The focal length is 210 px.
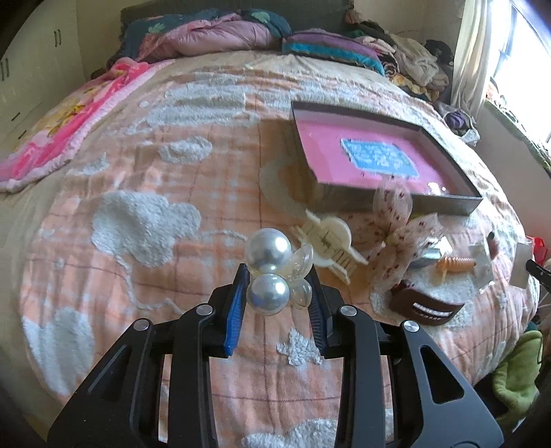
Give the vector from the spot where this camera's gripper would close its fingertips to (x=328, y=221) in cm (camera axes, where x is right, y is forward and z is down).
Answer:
(4.3, 3.7, -3.3)

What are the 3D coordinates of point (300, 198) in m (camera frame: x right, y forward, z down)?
(0.028, 0.229, -0.023)

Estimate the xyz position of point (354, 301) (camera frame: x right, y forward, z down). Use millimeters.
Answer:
(69, 165, 71)

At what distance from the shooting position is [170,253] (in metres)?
0.173

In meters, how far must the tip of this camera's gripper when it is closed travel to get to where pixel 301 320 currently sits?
0.054

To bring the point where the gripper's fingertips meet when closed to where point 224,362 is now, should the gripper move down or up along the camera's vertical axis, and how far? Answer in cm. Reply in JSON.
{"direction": "down", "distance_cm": 7.1}

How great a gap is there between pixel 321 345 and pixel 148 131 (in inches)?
15.50

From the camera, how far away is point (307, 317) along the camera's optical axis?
155mm

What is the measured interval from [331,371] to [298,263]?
102 mm

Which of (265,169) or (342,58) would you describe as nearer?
(265,169)

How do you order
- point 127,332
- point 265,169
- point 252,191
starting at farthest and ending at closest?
point 265,169 > point 252,191 > point 127,332

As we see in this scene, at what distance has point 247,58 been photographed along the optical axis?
75.7 cm

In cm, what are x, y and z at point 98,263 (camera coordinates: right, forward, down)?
(-17.9, 15.5, 4.4)

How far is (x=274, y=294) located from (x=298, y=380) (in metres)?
0.091

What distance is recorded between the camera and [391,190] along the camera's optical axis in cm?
17.8

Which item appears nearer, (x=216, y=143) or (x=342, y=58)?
(x=216, y=143)

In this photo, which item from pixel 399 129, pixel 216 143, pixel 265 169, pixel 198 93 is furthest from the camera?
pixel 198 93

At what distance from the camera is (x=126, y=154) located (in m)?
0.260

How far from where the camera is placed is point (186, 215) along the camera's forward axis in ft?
0.658

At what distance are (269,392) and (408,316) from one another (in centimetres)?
13.9

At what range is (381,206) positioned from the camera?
0.183m

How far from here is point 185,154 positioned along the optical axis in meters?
0.260

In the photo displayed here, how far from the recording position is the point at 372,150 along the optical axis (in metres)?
0.305

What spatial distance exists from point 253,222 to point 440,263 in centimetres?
21.6

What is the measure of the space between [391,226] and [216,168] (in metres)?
0.205

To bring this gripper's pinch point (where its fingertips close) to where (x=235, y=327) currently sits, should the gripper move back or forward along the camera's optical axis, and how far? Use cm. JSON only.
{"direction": "back", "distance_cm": 5.3}

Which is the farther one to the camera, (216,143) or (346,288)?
(216,143)
